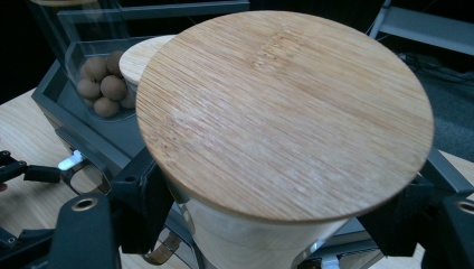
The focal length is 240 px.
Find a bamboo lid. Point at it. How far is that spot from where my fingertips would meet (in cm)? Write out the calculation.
Where the fingertips would meet: pixel (255, 148), depth ≈ 11.2 cm
Bamboo lid: pixel (283, 109), depth ≈ 6.1 cm
Ahead = object depth - fingertip depth = 6.1 - 11.2 = -5.1 cm
Right of the fingertips ≈ 0.3 cm
Down from the fingertips ≈ -1.3 cm
Total distance = √(ahead² + right² + down²) = √((-5.1)² + 0.3² + (-1.3)²) = 5.3 cm
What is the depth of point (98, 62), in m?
0.206
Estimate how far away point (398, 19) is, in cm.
145.6
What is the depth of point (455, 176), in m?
0.138
